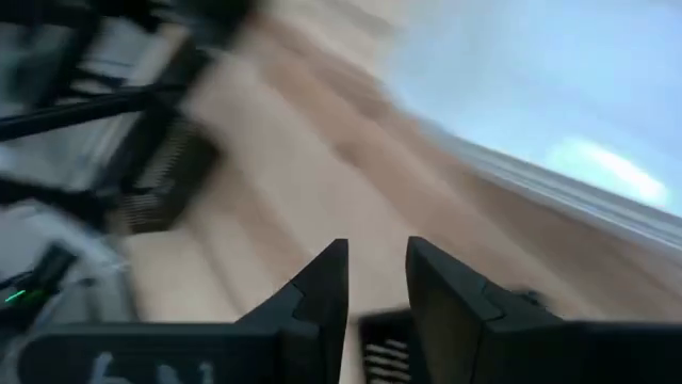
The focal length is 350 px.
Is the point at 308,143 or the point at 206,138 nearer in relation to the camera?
the point at 308,143

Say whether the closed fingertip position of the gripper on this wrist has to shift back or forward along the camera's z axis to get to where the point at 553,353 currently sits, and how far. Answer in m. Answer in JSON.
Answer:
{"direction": "back", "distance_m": 0.069}

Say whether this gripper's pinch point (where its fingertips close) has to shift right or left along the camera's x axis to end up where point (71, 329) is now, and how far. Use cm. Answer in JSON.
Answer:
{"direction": "left", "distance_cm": 3.9}

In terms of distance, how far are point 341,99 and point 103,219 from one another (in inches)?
17.17

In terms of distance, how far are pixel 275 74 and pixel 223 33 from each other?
0.394 ft

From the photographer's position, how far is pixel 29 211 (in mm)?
476

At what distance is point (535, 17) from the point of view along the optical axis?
230 mm

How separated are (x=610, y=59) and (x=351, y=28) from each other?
26.3 centimetres

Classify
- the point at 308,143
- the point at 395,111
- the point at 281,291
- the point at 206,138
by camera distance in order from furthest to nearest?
the point at 206,138 > the point at 308,143 > the point at 395,111 > the point at 281,291

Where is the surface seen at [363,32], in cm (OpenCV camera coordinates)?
(2.3, -17.6, 37.5)

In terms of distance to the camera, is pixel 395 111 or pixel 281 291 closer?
pixel 281 291

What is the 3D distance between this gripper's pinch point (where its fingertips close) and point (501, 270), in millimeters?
167

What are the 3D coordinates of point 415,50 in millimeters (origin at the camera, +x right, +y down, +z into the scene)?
(40, -79, 189)

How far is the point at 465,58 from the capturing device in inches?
8.28

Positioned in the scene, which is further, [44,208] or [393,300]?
[44,208]

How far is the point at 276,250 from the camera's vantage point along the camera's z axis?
35.6 cm

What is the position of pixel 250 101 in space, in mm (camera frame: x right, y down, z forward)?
(-121, -121, 452)

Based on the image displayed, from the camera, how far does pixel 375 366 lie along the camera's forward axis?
0.228 m

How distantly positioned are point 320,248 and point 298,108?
0.168 meters

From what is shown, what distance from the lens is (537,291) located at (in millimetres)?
222

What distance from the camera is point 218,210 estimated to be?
0.426 meters

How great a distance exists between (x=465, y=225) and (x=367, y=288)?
0.315ft

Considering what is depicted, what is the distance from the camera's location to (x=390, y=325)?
22.9 centimetres

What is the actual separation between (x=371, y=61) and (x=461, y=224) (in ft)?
0.646

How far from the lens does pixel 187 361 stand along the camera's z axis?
36mm

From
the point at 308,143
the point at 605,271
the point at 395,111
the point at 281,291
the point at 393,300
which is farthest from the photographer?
the point at 308,143

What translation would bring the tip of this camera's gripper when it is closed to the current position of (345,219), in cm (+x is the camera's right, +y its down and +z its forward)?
(-0.8, 0.5, 21.1)
